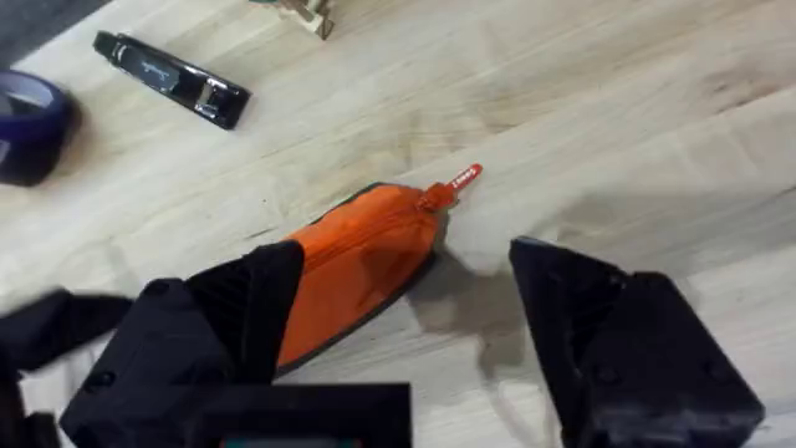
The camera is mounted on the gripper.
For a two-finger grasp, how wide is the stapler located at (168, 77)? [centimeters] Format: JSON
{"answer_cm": 3.4}
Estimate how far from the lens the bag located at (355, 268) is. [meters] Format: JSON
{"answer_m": 0.295}
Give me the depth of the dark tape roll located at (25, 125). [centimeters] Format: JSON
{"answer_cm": 44.8}
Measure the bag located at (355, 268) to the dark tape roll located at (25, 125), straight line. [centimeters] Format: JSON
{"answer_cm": 39.4}
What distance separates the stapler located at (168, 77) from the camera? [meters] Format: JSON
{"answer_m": 0.374}
